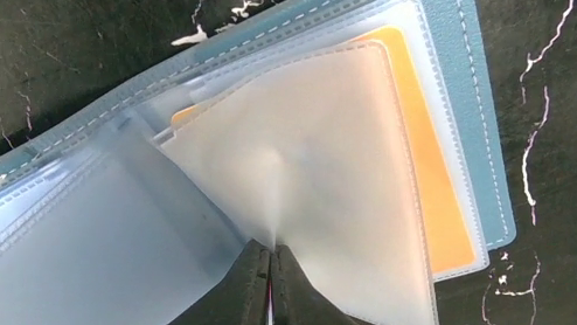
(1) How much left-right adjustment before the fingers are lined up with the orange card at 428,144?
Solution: Right by 4.0 cm.
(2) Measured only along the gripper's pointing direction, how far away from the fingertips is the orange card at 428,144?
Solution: 0.8 cm.
